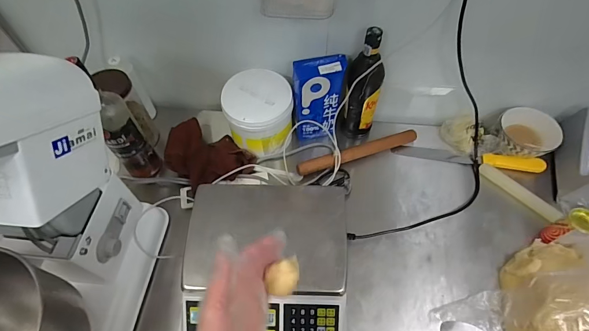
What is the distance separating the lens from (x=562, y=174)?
0.754 metres

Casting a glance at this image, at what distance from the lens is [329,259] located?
56.4 cm

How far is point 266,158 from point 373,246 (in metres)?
0.319

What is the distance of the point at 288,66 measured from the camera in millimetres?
782

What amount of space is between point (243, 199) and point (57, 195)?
0.290 metres

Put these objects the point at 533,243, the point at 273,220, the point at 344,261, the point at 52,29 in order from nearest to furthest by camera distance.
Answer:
the point at 344,261 < the point at 273,220 < the point at 533,243 < the point at 52,29

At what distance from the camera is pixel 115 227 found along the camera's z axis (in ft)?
2.019

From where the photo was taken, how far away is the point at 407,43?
27.71 inches

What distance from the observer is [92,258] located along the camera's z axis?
1.836 feet

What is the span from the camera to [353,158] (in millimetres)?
799

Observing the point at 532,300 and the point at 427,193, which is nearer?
the point at 532,300

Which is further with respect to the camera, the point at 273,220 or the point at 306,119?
the point at 306,119

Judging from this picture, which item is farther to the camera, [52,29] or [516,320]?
[52,29]

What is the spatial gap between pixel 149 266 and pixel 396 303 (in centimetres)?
48.8

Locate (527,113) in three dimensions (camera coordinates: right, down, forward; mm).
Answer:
(564, -127, 826)

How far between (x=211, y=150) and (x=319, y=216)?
0.310m

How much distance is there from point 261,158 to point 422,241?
1.323 ft

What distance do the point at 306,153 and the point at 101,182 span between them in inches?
21.43

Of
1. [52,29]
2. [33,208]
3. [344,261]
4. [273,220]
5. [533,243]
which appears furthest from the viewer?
[52,29]

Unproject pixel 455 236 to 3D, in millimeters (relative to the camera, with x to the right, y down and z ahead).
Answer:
(334, 147, 709)

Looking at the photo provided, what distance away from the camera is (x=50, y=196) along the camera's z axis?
1.547 ft

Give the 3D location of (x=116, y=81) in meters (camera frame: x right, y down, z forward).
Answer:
(-0.394, -0.186, 0.753)

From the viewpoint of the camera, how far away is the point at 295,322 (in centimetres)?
56.2
